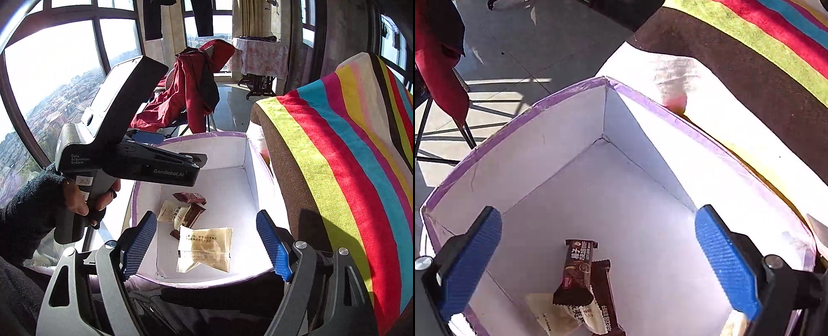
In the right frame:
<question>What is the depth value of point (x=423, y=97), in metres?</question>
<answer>About 0.467 m from the camera.</answer>
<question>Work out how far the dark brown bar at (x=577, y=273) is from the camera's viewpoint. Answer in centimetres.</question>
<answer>Depth: 25.6 cm.</answer>
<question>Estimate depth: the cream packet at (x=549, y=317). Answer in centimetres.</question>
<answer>23.8 cm from the camera.</answer>
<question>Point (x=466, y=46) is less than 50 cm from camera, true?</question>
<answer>No</answer>
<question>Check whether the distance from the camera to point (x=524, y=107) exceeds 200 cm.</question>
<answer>No</answer>
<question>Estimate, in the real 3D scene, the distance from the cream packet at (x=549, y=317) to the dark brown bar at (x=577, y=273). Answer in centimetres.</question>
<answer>Roughly 6.1 cm in a straight line.</answer>
